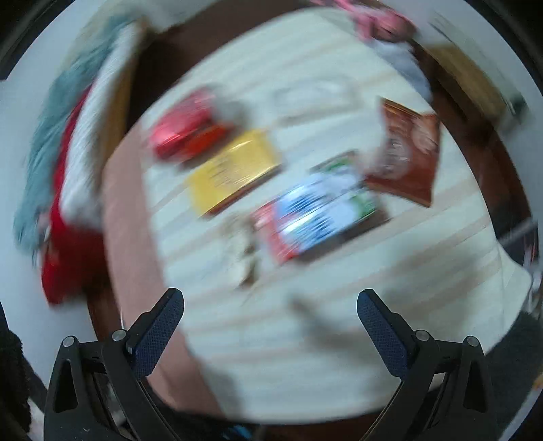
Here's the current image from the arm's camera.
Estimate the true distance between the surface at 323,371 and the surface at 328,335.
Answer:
2 inches.
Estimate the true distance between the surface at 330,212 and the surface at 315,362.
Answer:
6 inches.
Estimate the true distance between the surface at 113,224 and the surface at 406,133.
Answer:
19 inches.
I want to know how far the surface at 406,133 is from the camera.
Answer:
5 inches.
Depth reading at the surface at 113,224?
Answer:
13 inches.
